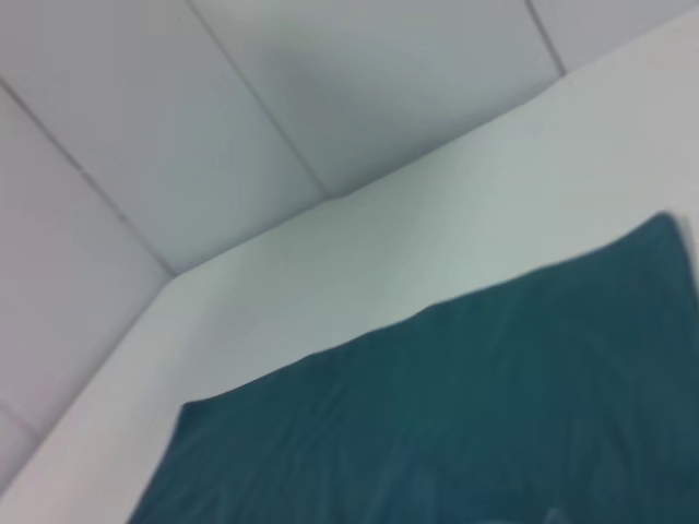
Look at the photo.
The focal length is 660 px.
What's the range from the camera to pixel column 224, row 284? ~103.1 cm.
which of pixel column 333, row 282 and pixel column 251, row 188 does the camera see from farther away Pixel column 251, row 188.
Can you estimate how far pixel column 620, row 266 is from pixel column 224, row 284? ~67.6 cm.
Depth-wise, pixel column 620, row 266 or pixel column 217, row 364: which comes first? Pixel column 620, row 266.
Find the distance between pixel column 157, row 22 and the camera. ~93.3 cm.
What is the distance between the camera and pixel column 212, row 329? ~90.8 cm.
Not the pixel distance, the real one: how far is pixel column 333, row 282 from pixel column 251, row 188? ~35.1 cm.
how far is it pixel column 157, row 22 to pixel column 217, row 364 ~48.9 cm.
